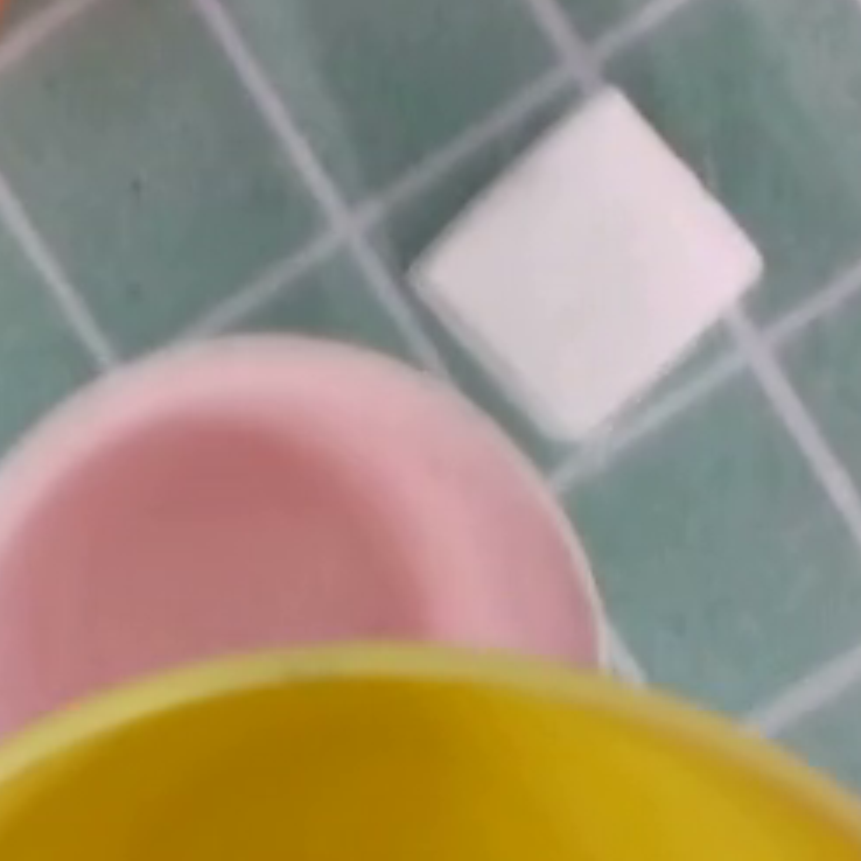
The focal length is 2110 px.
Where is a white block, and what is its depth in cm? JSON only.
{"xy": [593, 267], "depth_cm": 30.5}
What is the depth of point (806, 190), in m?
0.336
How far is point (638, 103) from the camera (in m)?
0.333
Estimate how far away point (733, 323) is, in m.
0.339
